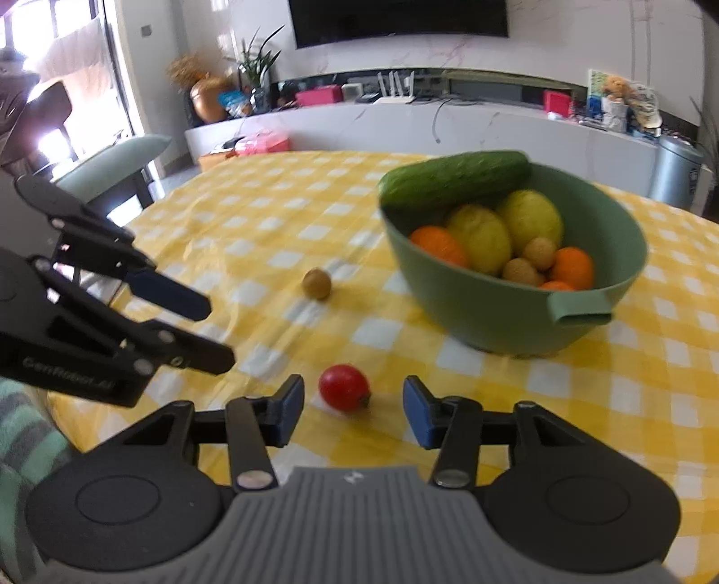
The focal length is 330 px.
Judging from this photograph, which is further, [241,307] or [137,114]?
[137,114]

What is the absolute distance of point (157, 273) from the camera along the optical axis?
162 mm

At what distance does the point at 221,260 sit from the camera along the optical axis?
0.342 meters

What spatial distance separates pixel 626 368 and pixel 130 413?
1.195 feet

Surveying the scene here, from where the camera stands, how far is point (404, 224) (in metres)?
0.221

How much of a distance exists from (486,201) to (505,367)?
5.07 inches

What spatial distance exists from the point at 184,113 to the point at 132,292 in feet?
9.188

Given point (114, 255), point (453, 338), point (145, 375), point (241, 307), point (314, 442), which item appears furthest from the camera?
point (241, 307)

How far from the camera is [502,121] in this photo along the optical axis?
130.8 cm

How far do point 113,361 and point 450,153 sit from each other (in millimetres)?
1723

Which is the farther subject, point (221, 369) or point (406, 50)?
point (406, 50)

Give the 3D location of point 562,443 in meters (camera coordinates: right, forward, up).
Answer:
(0.052, 0.068, -0.035)

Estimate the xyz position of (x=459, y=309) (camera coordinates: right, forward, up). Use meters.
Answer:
(0.057, 0.176, -0.004)

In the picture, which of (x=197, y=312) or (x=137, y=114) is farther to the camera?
(x=137, y=114)

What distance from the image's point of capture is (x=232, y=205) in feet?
1.494

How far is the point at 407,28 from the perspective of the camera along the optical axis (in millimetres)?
1285

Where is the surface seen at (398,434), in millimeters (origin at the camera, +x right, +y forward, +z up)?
(25, 180, -75)

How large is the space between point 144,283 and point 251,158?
57.4 centimetres

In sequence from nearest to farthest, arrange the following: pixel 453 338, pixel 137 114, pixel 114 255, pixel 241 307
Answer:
pixel 114 255 < pixel 453 338 < pixel 241 307 < pixel 137 114

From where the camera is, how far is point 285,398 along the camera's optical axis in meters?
0.108

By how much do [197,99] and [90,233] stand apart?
2383 millimetres

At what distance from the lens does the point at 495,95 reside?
1.464 meters

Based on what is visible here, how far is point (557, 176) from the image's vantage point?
0.246m
